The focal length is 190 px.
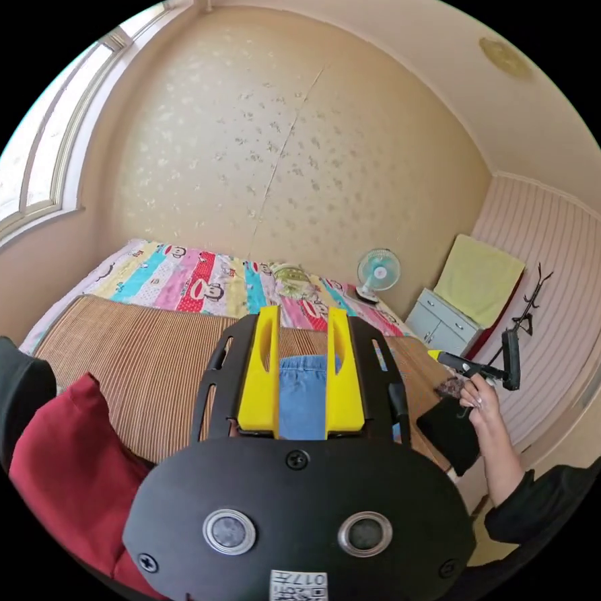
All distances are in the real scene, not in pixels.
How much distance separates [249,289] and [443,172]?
2547mm

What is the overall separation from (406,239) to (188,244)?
221.3cm

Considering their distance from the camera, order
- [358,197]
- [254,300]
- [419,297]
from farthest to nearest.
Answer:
[419,297], [358,197], [254,300]

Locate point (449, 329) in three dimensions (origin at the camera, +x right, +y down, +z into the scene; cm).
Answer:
(178.5, 32.2, 183.8)

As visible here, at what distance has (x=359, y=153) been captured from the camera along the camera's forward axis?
1.372m

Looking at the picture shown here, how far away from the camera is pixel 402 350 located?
116.9 cm

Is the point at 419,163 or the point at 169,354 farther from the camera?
the point at 419,163

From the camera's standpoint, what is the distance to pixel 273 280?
4.813 feet

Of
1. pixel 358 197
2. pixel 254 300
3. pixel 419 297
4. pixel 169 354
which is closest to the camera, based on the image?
pixel 169 354

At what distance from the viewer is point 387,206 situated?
5.503 ft

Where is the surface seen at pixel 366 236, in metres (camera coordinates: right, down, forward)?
(0.655, -0.646, 1.780)

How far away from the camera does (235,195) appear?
1340 mm

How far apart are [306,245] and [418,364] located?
1324 mm

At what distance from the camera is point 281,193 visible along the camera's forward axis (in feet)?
4.661

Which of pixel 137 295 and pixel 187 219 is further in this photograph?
pixel 187 219

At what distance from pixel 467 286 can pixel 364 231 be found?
155.2cm

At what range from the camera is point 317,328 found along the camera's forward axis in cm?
111.2

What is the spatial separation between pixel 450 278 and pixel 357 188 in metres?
1.748

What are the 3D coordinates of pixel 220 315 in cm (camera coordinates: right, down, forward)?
(-39.3, 7.2, 88.3)

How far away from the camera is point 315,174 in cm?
140.4

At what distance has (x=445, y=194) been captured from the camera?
172.8 centimetres

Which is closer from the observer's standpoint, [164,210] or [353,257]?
[164,210]

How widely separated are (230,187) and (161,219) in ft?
2.072
